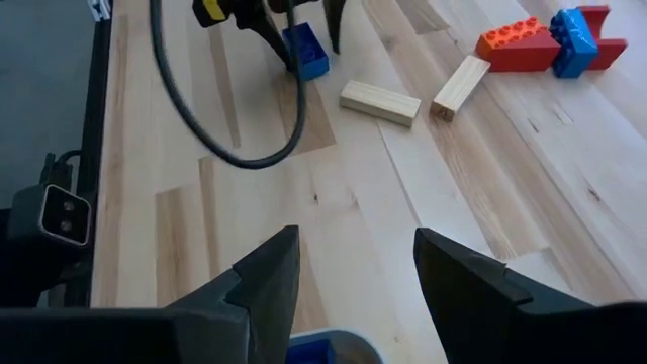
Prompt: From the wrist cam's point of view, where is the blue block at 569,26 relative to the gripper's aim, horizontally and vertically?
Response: Right by 22.3 centimeters / up by 8.6 centimeters.

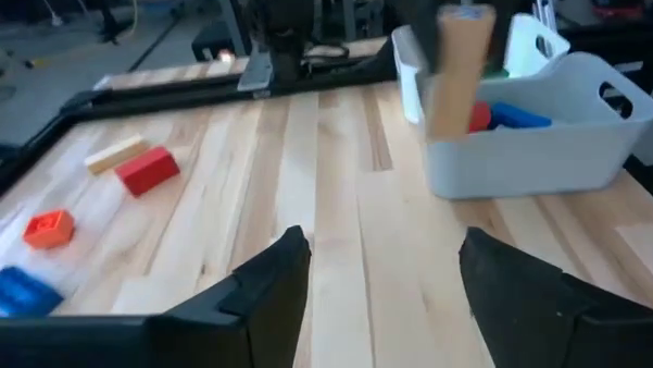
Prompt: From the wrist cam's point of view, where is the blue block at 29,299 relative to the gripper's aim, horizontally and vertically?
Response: Left by 27.9 centimeters / down by 13.4 centimeters.

